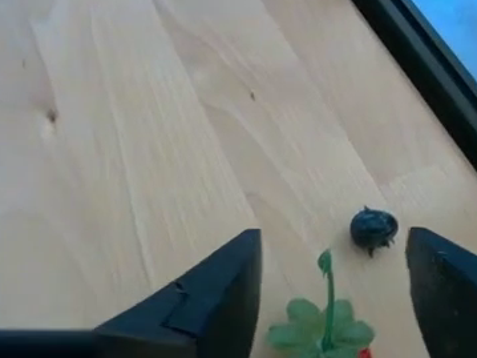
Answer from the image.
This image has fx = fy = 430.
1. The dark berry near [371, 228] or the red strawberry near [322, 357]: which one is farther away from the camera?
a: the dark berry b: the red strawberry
a
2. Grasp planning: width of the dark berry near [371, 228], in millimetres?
15 millimeters
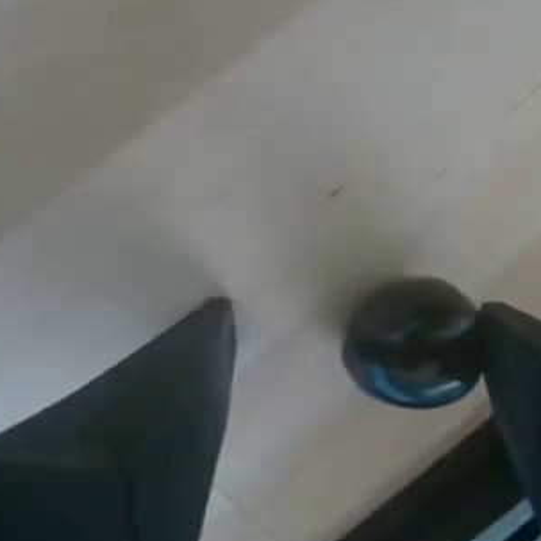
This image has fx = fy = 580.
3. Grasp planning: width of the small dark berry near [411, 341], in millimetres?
22 millimeters
